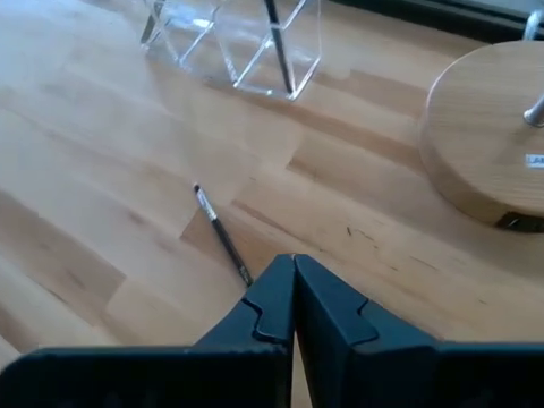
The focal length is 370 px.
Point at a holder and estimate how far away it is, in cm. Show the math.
Pixel: (245, 43)
Endpoints: (147, 49), (320, 49)
Span in pixels = 320 − 147 = 173 px
Real span ≈ 17.7 cm
Distance from the camera = focal length × real span ÷ span in pixels = 370 × 17.7 ÷ 173 = 37.9 cm
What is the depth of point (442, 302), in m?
0.242
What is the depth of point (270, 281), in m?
0.084
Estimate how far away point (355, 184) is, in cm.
28.5
